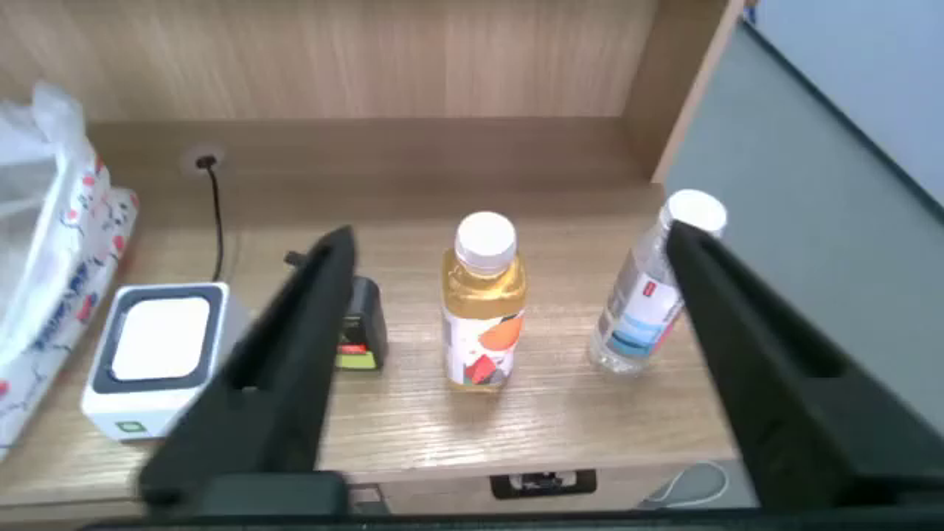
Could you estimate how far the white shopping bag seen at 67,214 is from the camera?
Roughly 44.4cm.
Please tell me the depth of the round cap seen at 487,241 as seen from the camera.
Roughly 33.1cm.
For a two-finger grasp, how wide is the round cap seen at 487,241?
Roughly 4.1cm.
